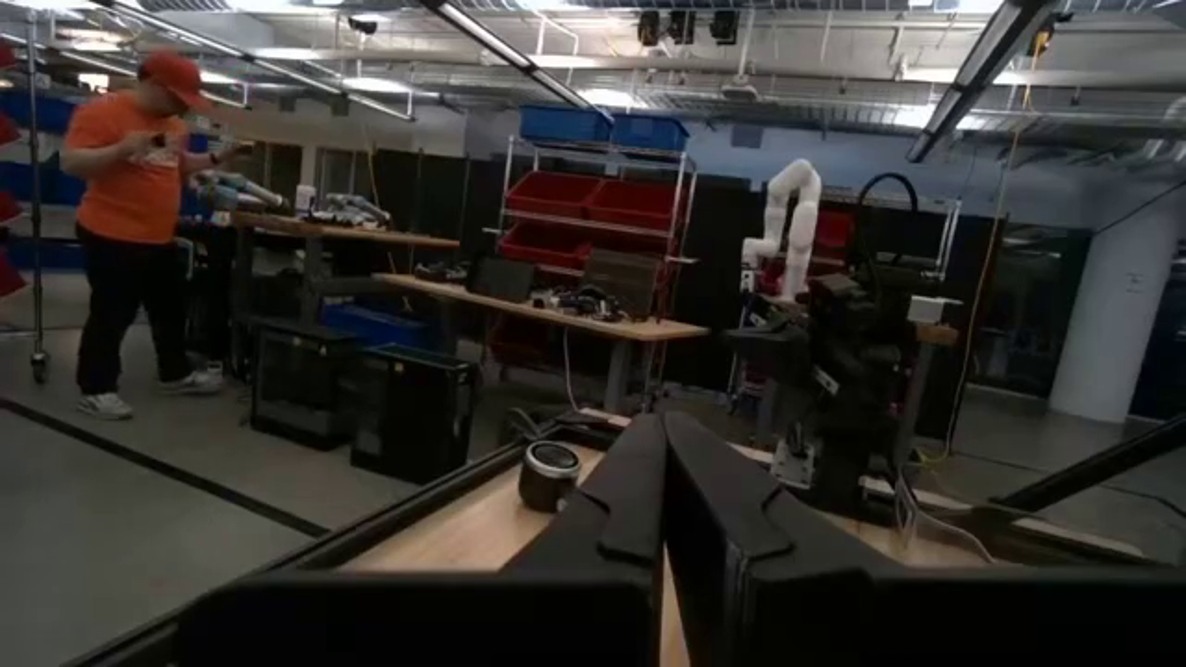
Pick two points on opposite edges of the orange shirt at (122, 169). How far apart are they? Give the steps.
Real span ≈ 60.2 cm
Opposite edges: (115, 238), (131, 94)
Apparent span = sqrt((131 - 115)^2 + (238 - 94)^2) = 145 px
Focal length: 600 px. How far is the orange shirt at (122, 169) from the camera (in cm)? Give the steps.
Depth = focal length * real span / apparent span = 600 * 60.2 / 145 = 249.1 cm
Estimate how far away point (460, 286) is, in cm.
331.4
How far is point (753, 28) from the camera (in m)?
4.186
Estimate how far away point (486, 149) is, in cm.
501.1
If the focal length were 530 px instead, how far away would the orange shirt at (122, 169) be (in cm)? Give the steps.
Depth = focal length * real span / apparent span = 530 * 60.2 / 145 = 220.0 cm
